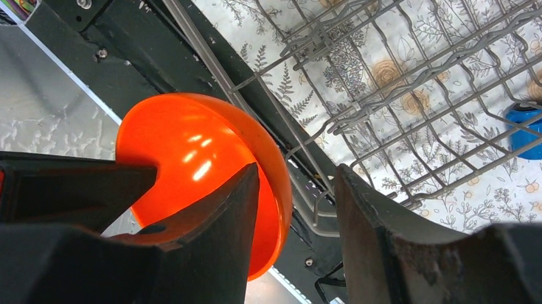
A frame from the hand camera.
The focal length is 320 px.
- Could you estimate how far the orange bowl at (186, 134) is from the camera?
(A) 194 millimetres
(B) 326 millimetres
- (A)
- I'm aiming for the orange bowl at (186, 134): left or right from here?
(A) left
(B) right
- (A)
